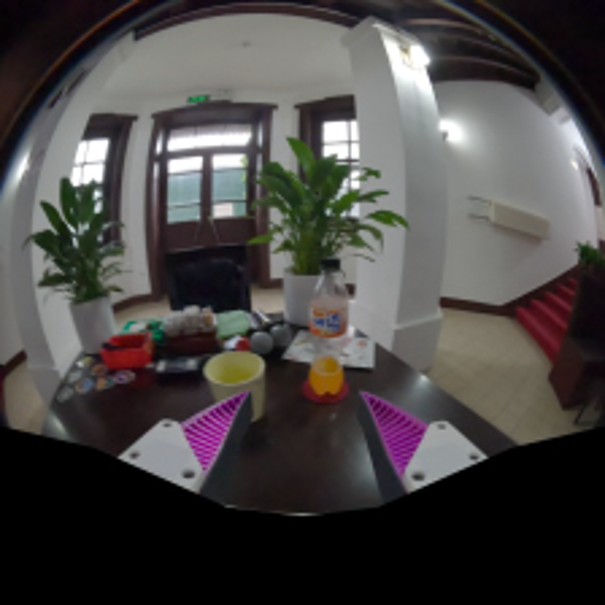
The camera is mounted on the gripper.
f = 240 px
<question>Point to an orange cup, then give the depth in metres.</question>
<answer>(x=325, y=379), 0.44m</answer>
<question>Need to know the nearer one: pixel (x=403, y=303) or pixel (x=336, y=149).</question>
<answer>pixel (x=403, y=303)</answer>
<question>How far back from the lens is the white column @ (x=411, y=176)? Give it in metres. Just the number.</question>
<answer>1.16</answer>
